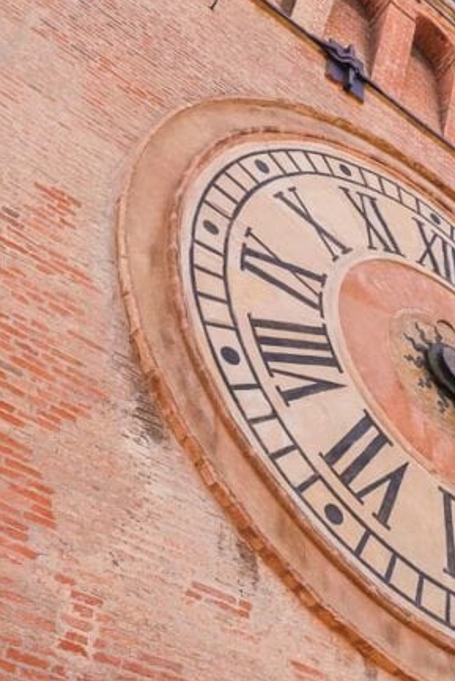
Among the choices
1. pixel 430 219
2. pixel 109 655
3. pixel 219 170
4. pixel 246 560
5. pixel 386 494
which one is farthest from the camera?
pixel 430 219

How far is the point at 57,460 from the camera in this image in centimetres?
373

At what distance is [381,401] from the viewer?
5251mm

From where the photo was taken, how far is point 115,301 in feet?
14.6

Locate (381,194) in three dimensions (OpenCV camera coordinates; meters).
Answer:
(1.02, -0.95, 6.67)

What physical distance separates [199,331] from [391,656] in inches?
66.5

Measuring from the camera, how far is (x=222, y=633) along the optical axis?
3.65m

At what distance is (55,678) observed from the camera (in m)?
3.16

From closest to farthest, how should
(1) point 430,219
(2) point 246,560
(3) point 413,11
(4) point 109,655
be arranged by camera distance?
1. (4) point 109,655
2. (2) point 246,560
3. (1) point 430,219
4. (3) point 413,11

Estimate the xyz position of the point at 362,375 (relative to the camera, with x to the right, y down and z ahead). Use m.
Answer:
(0.72, 0.19, 5.29)

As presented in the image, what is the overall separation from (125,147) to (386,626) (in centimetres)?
271

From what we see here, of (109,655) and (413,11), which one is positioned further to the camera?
(413,11)

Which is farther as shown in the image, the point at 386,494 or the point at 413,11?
the point at 413,11

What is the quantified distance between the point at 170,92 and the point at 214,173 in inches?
23.1

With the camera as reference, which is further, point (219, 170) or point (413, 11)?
point (413, 11)

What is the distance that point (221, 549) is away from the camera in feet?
12.8

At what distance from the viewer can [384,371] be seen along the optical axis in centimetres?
545

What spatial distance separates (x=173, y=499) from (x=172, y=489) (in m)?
0.04

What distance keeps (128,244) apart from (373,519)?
170cm

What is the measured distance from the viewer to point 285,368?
4.88 metres

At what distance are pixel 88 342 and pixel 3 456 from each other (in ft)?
2.52

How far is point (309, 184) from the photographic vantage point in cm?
611

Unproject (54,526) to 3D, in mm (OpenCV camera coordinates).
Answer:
(-613, 661, 3529)
